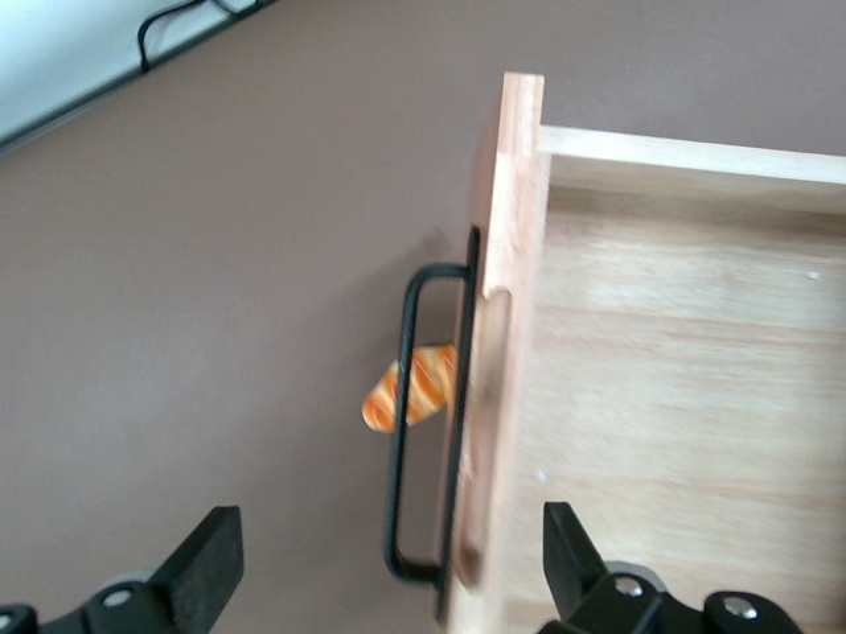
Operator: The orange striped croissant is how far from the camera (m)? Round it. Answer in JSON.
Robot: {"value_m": 0.51}
